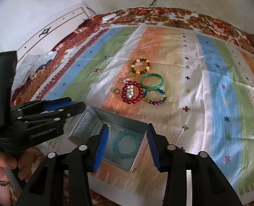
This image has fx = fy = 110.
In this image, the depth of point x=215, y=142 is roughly 190 mm.
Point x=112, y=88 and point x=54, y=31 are 969 mm apart.
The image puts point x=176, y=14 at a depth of 619 mm.
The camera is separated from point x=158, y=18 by 647 mm.
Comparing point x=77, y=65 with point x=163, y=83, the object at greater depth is point x=77, y=65.
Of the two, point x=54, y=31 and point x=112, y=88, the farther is point x=54, y=31.
